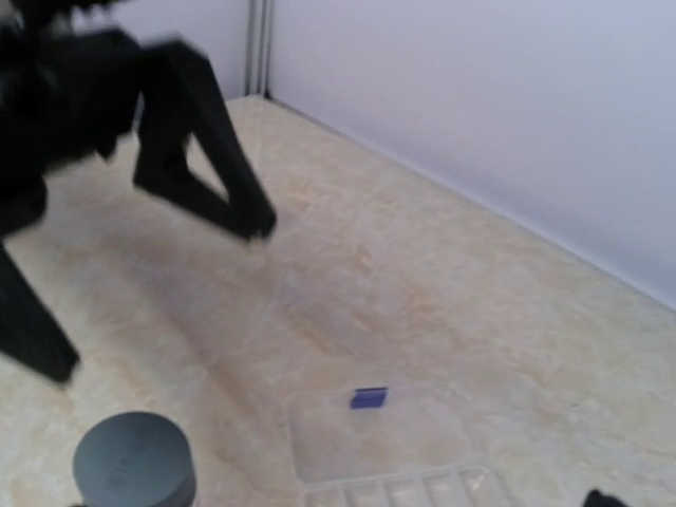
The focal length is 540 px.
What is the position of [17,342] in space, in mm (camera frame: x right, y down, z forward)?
(-86, 24, 134)

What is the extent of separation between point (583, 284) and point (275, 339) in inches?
13.35

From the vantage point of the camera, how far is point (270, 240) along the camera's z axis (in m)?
0.552

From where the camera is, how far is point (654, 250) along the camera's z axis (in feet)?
1.834

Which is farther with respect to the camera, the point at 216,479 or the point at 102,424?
the point at 216,479

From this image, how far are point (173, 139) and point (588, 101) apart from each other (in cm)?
50.8

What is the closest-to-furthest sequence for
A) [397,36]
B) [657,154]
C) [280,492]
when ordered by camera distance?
[280,492] → [657,154] → [397,36]

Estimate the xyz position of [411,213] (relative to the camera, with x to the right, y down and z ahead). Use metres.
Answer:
(0.092, -0.047, 0.629)

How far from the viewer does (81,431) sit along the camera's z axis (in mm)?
335

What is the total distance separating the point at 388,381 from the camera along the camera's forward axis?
409mm

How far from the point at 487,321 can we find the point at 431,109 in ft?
1.157

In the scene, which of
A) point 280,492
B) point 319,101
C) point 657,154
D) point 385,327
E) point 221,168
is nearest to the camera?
point 221,168

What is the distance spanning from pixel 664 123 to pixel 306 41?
1.838 ft

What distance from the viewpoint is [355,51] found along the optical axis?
781mm

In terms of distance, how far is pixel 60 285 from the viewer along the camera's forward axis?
1.488 ft

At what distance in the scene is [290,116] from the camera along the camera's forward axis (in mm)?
848

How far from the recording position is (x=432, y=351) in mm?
442

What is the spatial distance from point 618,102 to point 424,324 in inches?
13.02

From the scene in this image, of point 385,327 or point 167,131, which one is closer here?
point 167,131

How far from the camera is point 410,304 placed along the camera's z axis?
0.490 meters

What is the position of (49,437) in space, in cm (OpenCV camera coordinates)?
(-19.0, 12.3, 32.7)

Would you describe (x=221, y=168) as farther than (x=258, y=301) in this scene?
No

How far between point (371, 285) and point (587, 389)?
0.215m
